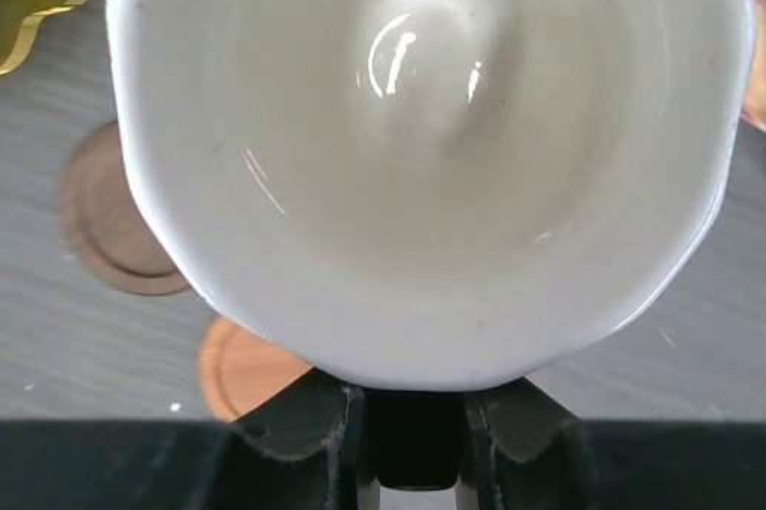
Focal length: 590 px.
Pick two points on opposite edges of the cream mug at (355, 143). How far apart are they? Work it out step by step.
True span ≈ 8.0 cm
Edge pixels: (122, 143), (732, 143)
Span in pixels = 732 − 122 = 610 px
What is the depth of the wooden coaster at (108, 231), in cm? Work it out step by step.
True span ≈ 7.8 cm
Edge pixels: (79, 151), (143, 294)
Span in pixels = √((143 − 79)² + (294 − 151)²) = 157 px
Depth = focal length × true span ÷ span in pixels = 590 × 7.8 ÷ 157 = 29.3 cm
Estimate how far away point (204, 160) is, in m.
0.082
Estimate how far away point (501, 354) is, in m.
0.089
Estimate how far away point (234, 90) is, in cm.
8.5
